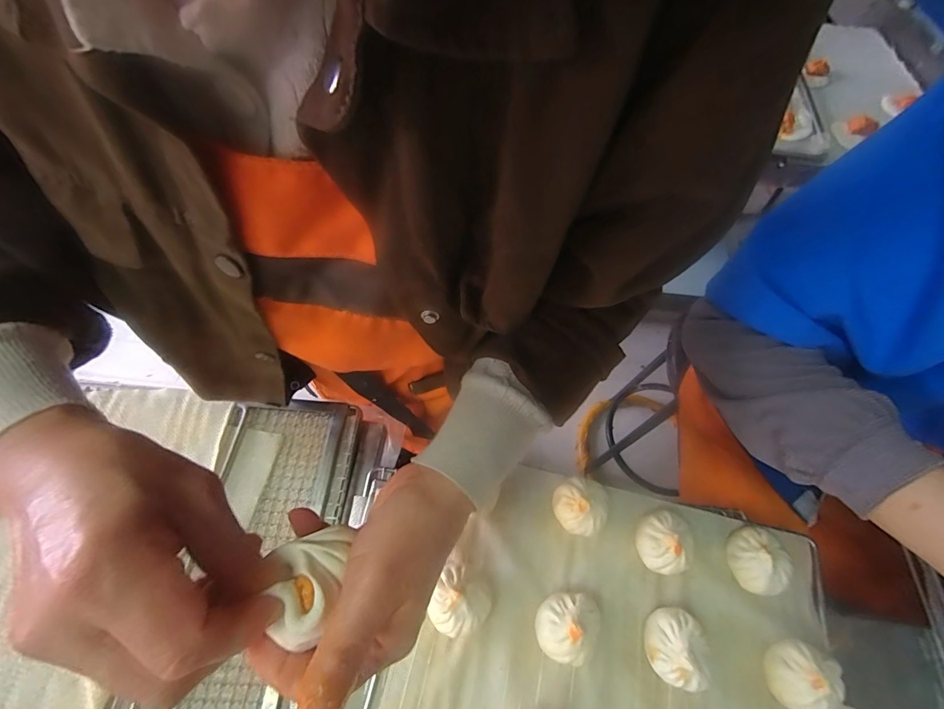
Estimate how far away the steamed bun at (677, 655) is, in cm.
34.5
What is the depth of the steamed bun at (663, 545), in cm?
38.6
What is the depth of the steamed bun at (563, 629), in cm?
35.2
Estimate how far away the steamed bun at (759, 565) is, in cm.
38.2
